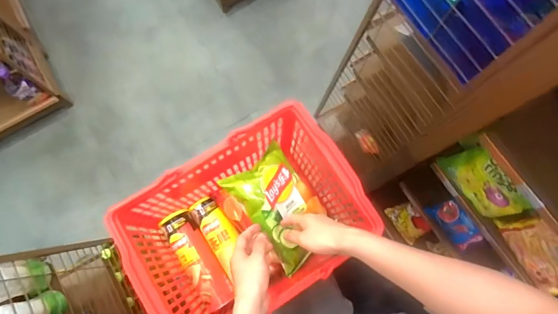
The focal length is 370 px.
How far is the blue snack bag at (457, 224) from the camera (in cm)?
105.0
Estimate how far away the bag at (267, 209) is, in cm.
75.3
